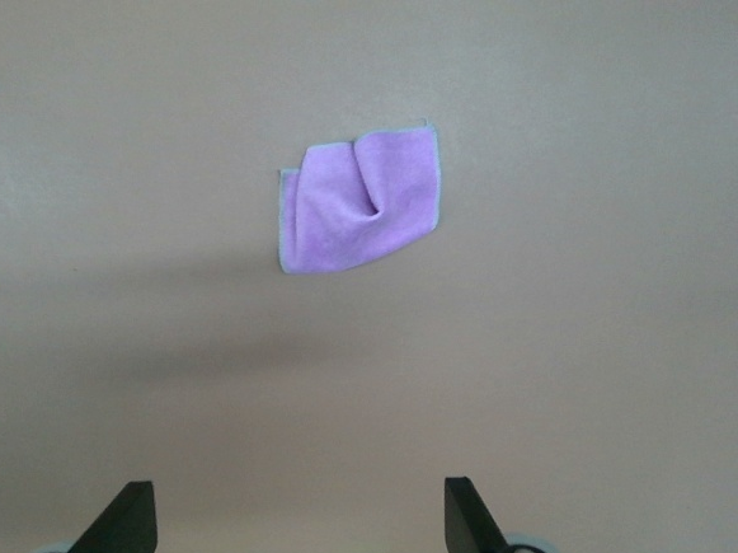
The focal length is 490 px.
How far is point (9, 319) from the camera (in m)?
0.574
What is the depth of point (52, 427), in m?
0.609
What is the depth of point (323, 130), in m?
0.528
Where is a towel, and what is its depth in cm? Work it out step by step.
Pixel: (361, 197)
Endpoints: (281, 210), (438, 191)
Span in pixels = sqrt((438 - 281)**2 + (210 - 191)**2) = 158 px
Real span ~ 17.3 cm
Depth = focal length * real span / span in pixels = 490 * 17.3 / 158 = 53.7 cm
